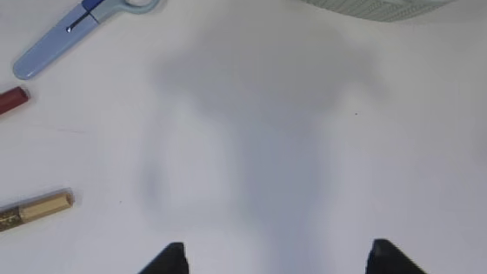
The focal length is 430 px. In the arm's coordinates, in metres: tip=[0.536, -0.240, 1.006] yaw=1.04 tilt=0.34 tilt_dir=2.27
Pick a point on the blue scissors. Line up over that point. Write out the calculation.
Blue scissors: pixel (107, 1)
Going straight down, the gripper lands at: (238, 168)
Error right in the image ~ -0.092 m
Error up in the image ~ 0.122 m
Image right, in the arm's axes = (cos(yaw), sin(yaw)) = (cos(1.04), sin(1.04)) = (0.506, 0.862)
Image up, in the arm's axes = (-sin(yaw), cos(yaw)) = (-0.862, 0.506)
Move = error right * image right + error up * image up = -0.092 * (0.506, 0.862) + 0.122 * (-0.862, 0.506) = (-0.152, -0.018) m
Goal = tip + move = (0.536, -0.240) + (-0.152, -0.018) = (0.384, -0.258) m
Length of the move = sqrt((-0.152)**2 + (-0.018)**2) = 0.153 m
Lined up before the move (within 0.02 m)? 0.153 >= 0.02, so no
